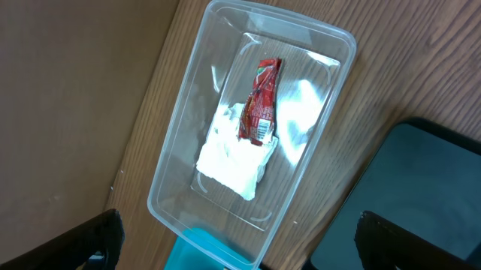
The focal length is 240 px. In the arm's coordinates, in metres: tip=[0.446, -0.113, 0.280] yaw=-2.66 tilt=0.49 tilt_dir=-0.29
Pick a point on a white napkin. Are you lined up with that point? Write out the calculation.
White napkin: pixel (233, 160)
Spot straight below the gripper: (309, 141)
Error right in the image ≈ -0.120 m
Error up in the image ≈ -0.037 m
Image right, in the arm's axes = (cos(yaw), sin(yaw)) = (cos(-2.66), sin(-2.66)) = (-0.886, -0.463)
Image up, in the arm's axes = (-sin(yaw), cos(yaw)) = (0.463, -0.886)
Move = error right · image right + error up · image up = -0.120 · (-0.886, -0.463) + (-0.037) · (0.463, -0.886) = (0.089, 0.088) m
Goal = tip + move = (0.446, -0.113) + (0.089, 0.088) = (0.535, -0.025) m
Distance to move = √(0.089² + 0.088²) = 0.125 m
Lined up (within 0.02 m)? 0.125 ≥ 0.02, so no
